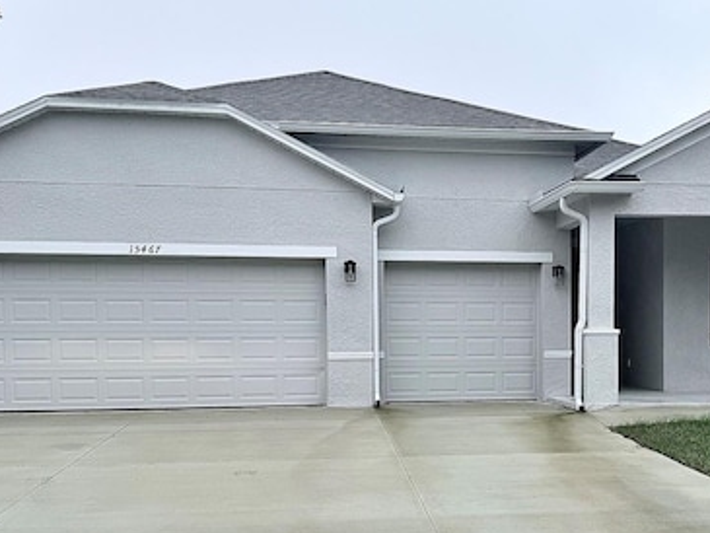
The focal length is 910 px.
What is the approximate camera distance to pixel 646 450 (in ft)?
32.9

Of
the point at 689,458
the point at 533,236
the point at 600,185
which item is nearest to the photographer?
the point at 689,458

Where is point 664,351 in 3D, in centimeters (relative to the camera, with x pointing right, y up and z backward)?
(533, -144, -1522)

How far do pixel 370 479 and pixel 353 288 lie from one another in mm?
5921

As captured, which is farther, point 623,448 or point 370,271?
point 370,271

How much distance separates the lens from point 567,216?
14545mm

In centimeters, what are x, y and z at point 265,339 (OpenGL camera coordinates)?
(-140, -115, -1453)

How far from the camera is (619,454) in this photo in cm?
981

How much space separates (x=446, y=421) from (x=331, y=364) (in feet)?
8.16

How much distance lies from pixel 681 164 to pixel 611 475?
6.53 m

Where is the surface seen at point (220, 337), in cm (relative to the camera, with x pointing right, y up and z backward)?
(-207, -111, -1443)

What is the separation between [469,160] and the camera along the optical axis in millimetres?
15434

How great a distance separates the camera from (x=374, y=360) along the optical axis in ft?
47.3

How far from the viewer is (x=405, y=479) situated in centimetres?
866

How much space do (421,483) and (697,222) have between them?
9088mm

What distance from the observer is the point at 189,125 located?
14.4 metres

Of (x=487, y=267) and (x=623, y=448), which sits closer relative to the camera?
(x=623, y=448)

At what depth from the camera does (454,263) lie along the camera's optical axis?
15175 mm

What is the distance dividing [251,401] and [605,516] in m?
8.25

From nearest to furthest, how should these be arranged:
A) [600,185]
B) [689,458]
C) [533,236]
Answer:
1. [689,458]
2. [600,185]
3. [533,236]

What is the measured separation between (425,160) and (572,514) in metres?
9.16

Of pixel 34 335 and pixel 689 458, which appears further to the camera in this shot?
pixel 34 335

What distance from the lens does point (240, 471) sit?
923 centimetres
